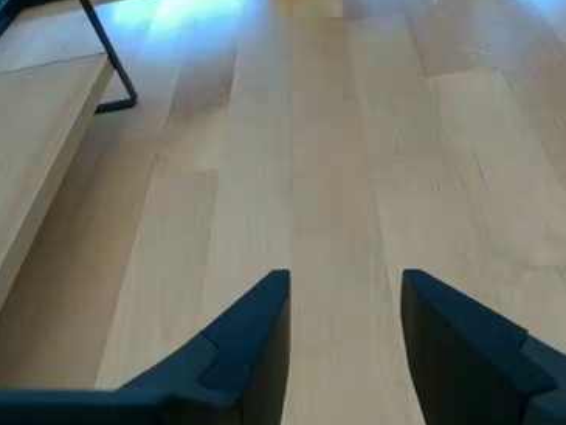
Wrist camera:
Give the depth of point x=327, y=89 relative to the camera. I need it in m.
0.344 m

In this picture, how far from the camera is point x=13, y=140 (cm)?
30.4 cm

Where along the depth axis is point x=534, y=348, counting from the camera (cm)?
6.9 cm

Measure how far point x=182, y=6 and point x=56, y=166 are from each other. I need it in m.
0.273 m

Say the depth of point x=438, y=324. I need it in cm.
8.3 cm

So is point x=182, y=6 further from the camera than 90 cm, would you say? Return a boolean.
false

